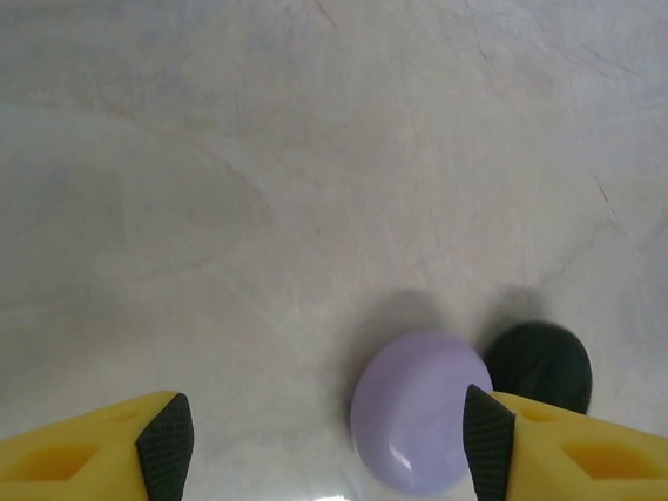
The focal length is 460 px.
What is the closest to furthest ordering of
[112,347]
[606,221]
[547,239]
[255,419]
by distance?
[112,347], [255,419], [547,239], [606,221]

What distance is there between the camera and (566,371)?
166 mm

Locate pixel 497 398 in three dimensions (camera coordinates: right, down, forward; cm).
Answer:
(2.9, 2.7, 8.4)

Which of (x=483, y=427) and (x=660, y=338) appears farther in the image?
(x=660, y=338)

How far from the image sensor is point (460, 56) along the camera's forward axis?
0.156m

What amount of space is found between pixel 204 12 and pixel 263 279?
70 mm

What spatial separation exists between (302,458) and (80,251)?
0.277 ft

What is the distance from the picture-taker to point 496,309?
0.571 feet

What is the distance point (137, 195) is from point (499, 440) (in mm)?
92

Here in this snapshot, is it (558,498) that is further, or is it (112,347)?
(112,347)

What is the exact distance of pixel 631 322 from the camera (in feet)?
0.736

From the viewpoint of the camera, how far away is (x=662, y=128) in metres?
0.227

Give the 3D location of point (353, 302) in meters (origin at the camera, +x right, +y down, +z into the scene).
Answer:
(0.006, 0.016, 0.141)

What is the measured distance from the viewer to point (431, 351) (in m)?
0.136

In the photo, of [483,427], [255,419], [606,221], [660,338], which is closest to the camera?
[483,427]

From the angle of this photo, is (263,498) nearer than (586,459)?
No

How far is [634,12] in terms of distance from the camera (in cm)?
20.8

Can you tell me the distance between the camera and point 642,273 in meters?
0.227

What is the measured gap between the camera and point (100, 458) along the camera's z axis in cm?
6.4

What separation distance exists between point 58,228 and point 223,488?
8.0 cm

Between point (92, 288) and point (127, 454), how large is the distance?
0.050m

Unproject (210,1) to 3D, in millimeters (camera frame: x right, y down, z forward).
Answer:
(-31, -62, 113)

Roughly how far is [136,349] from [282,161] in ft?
0.199
